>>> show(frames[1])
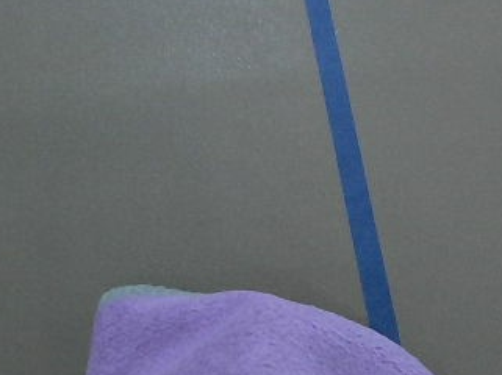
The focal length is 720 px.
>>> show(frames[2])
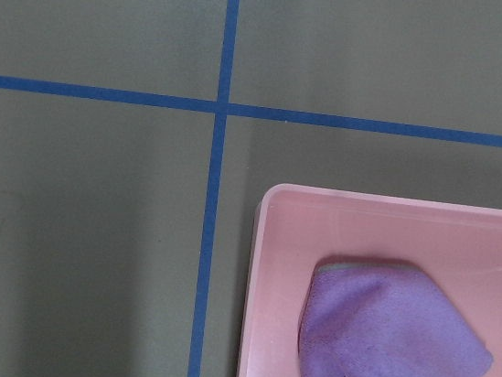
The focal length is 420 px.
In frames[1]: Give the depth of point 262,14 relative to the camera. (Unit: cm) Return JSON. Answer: {"estimate_cm": 30.2}
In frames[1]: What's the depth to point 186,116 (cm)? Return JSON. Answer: {"estimate_cm": 28.6}
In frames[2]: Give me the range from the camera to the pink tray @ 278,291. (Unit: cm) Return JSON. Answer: {"estimate_cm": 36.6}
